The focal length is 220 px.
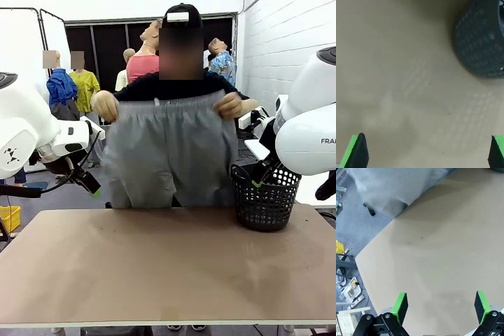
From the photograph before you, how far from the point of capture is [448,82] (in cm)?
49.0

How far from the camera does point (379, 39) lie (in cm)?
45.7

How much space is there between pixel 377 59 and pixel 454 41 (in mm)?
180

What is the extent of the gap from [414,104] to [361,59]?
146 mm

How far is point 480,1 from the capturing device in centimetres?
32.7

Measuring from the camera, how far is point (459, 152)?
47.8cm

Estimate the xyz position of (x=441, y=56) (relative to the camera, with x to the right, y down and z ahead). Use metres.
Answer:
(0.049, -0.063, 0.493)

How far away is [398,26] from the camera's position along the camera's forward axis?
47.3 cm

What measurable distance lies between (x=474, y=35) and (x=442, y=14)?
0.15 meters

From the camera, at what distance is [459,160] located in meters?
0.48

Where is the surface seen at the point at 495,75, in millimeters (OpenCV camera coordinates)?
(160, -17, 439)

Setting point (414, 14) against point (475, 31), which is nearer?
point (475, 31)

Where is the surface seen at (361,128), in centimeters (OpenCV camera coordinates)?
(-12.0, 9.0, 42.4)

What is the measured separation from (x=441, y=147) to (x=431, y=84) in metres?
0.14

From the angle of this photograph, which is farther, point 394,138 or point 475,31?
point 394,138

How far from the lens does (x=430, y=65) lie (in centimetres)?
48.2

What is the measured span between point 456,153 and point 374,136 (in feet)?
0.62

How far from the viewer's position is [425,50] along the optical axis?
48.3 centimetres

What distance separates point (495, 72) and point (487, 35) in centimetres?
10.4

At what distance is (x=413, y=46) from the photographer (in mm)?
477

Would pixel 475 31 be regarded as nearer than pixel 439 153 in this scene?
Yes
